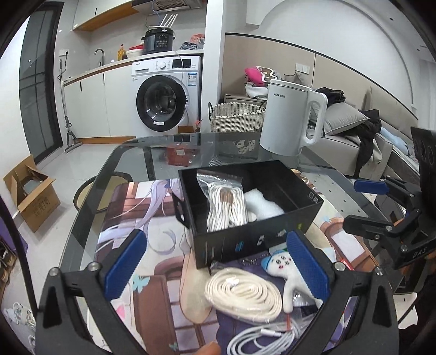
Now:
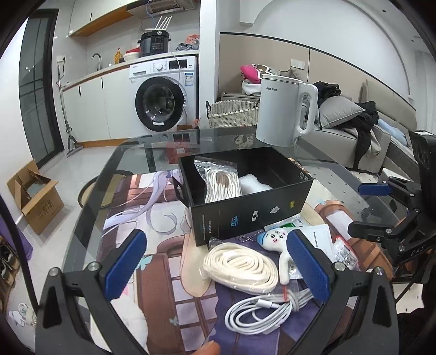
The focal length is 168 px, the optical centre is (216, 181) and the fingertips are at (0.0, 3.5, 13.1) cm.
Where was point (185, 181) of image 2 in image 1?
[185, 196]
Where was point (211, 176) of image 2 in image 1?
[215, 193]
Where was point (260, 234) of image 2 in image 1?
[265, 258]
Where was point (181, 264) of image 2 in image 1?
[180, 288]
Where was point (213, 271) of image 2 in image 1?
[215, 300]
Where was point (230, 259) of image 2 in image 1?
[232, 286]
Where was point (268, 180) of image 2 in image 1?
[273, 196]
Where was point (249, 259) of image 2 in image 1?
[253, 286]
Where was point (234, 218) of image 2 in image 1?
[239, 244]
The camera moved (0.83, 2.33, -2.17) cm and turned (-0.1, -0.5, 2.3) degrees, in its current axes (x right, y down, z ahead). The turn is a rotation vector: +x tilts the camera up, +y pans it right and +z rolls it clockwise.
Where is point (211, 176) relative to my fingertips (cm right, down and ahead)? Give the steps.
Same point in image 1: (215, 193)
Lens distortion: small
Without the rotation = (215, 193) rotated by (0.1, 0.5, -2.3) degrees = (217, 193)
Disparity in y = 193 − 176 = 17 px
Pixels from centre = 193 − 181 = 12 px
Depth = (focal length × move down − pixels from centre × move ahead) ÷ disparity = (168 × 2.33 − 12 × (-2.17)) ÷ 17 = (391.44 − (-26.04)) ÷ 17 = 417.48 ÷ 17 = 24.6 cm
Right of the camera = (x − centre x) × depth ÷ focal length = (211 − 216) × 24.6 ÷ 168 = -0.7 cm
Down from the camera = (y − centre y) × depth ÷ focal length = (176 − 181) × 24.6 ÷ 168 = -0.7 cm
Offset = (right, down, depth) − fingertips = (-0.7, -0.7, 24.6) − (0.0, 3.5, 13.1) = (-0.7, -4.2, 11.5) cm
Between the fingers? no
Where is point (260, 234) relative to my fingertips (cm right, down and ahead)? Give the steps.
Same point in image 1: (265, 258)
Lens distortion: too large to triangulate
Estimated depth ≈ 21.2 cm
Right of the camera ≈ 5.9 cm
Down from the camera ≈ 7.0 cm
Offset = (right, down, depth) − fingertips = (5.9, 7.0, 21.2) − (0.0, 3.5, 13.1) = (5.9, 3.5, 8.1) cm
Between the fingers? no
